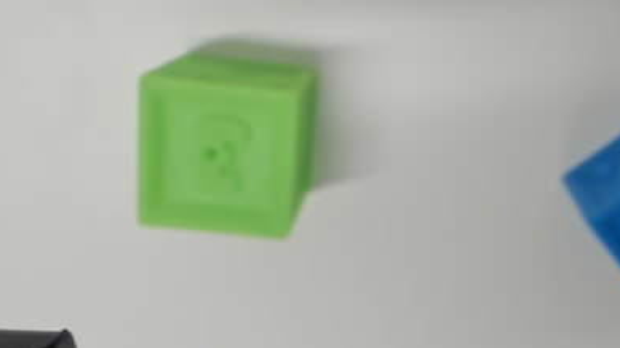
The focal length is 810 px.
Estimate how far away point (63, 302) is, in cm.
35.7
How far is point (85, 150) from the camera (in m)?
0.340
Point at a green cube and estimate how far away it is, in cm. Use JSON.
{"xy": [229, 123], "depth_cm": 28.5}
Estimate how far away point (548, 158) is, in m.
0.334
